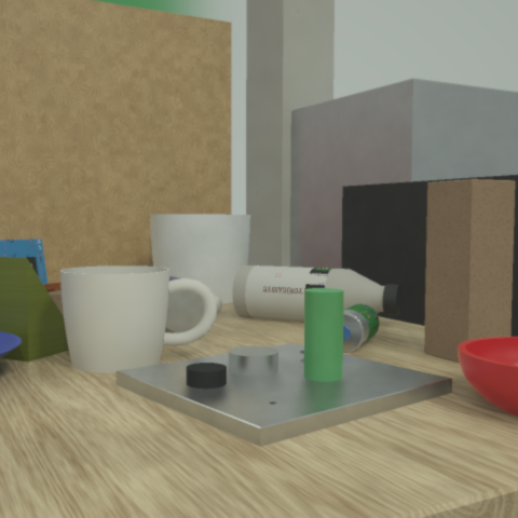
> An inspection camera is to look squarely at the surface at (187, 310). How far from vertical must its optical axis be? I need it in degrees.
90
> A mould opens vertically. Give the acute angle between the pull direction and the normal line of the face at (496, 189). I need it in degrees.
90
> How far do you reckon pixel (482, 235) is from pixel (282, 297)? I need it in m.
0.238
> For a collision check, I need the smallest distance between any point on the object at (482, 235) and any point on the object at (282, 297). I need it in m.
0.097
